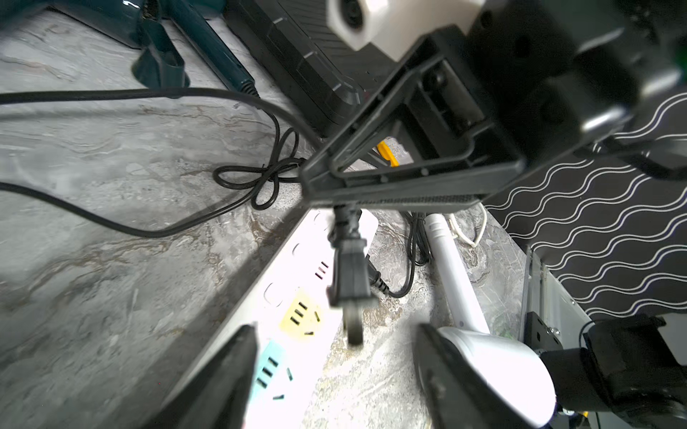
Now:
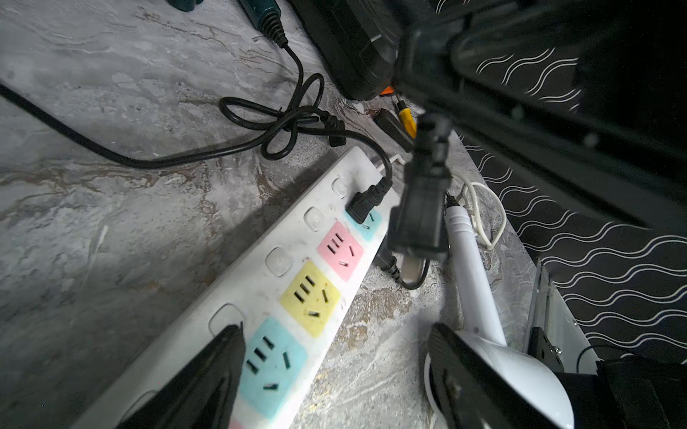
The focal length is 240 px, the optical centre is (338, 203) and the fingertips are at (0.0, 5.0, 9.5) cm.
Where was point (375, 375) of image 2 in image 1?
[373, 378]
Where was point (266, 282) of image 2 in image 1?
[266, 313]
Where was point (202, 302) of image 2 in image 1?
[217, 337]
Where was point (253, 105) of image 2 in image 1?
[240, 168]
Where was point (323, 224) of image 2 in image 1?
[309, 256]
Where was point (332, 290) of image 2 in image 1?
[323, 310]
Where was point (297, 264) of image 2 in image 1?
[290, 293]
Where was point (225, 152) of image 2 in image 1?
[222, 212]
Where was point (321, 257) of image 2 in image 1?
[310, 284]
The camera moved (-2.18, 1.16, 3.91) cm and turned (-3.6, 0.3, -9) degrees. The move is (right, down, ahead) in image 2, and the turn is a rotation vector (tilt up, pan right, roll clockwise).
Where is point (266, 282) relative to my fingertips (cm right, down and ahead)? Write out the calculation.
Same point in image 1: (266, 313)
Lens distortion: small
Corrected for the turn = (266, 313) rotated by (3.6, -0.3, 9) degrees = (252, 283)
Shift in x = 252 − 266 = -14 px
Pixels from centre = 252 − 338 = -86 px
Depth = (focal length × move right − pixels from centre × move ahead) ÷ shift = (240 × (-2.18) − (-86) × 3.91) ÷ (-14) = (-523.2 − (-336.26)) ÷ (-14) = -186.94 ÷ (-14) = 13.4 cm
Right of the camera ≈ -4.0 cm
Down from the camera ≈ 4.2 cm
Offset = (right, down, depth) − fingertips = (-4.0, 4.2, 13.4) − (0.0, 5.0, 9.5) = (-4.0, -0.8, 3.9) cm
Between the fingers? no
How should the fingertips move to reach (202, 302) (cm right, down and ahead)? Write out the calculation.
Same point in image 1: (217, 337)
Lens distortion: small
Corrected for the turn = (217, 337) rotated by (3.6, -0.3, 9) degrees = (201, 298)
Shift in y = 298 − 302 = -4 px, too small to triangulate
Estimated depth ≈ 12.1 cm
Right of the camera ≈ -6.8 cm
Down from the camera ≈ 4.7 cm
Offset = (right, down, depth) − fingertips = (-6.8, 4.7, 12.1) − (0.0, 5.0, 9.5) = (-6.8, -0.3, 2.6) cm
Between the fingers? no
